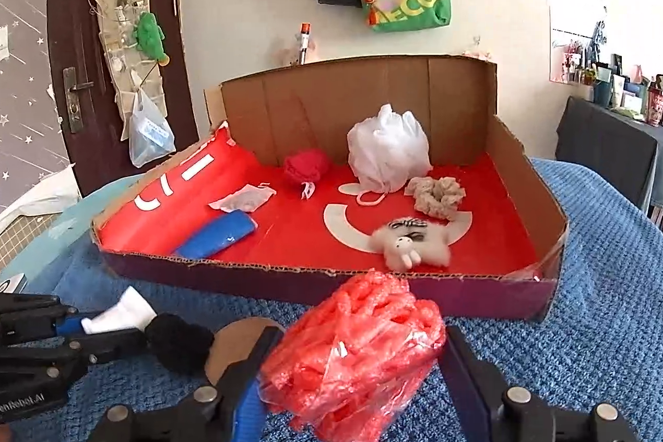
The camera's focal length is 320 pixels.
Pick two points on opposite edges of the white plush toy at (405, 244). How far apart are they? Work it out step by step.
Actual span ~ 5.5 cm
Opposite edges: (373, 248), (446, 239)
Span in pixels = sqrt((446 - 373)**2 + (248 - 239)**2) = 74 px
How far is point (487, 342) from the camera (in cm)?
16.7
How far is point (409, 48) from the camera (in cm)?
111.1
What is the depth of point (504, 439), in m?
0.06
